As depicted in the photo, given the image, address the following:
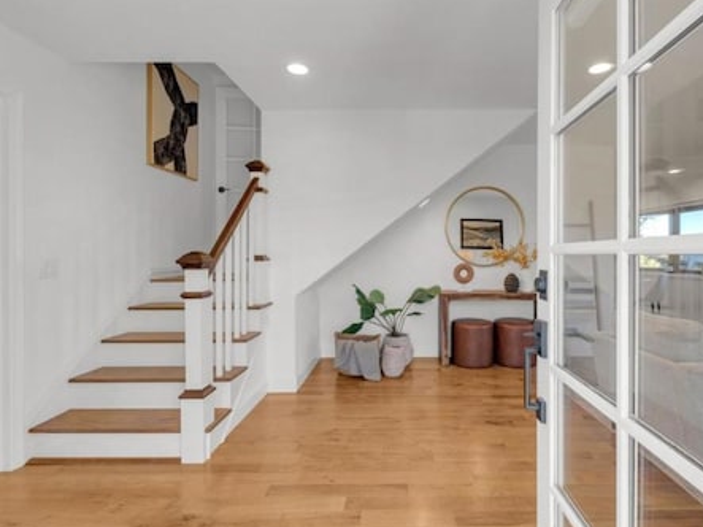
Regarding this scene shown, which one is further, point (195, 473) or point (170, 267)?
point (170, 267)

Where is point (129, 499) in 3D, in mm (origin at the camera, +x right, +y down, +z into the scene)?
(-982, 1062, 2150)

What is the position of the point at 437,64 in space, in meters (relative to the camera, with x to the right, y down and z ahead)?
(0.51, -1.16, 2.45)

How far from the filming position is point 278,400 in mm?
3344

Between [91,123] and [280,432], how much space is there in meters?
2.29

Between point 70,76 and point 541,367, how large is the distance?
3.08 meters

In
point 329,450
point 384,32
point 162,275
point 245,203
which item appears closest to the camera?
point 384,32

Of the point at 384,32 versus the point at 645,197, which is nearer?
the point at 645,197

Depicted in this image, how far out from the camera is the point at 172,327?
3319mm

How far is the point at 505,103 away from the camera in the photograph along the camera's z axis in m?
3.05

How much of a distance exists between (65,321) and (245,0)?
211 cm

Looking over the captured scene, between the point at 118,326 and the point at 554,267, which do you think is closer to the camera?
the point at 554,267

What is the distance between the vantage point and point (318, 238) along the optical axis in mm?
3455

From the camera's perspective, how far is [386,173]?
10.9 ft

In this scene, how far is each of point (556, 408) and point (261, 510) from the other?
4.95ft

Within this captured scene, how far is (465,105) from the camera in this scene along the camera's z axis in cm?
312

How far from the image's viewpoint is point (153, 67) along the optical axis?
3.57 meters

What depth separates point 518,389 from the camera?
331 cm

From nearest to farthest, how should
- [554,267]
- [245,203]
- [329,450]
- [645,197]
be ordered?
[645,197] → [554,267] → [329,450] → [245,203]

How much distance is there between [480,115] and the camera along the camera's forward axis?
320 centimetres

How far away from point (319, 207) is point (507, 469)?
2.21 m

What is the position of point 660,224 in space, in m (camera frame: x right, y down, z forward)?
(0.48, -0.06, 0.61)

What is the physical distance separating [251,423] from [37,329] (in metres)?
1.29
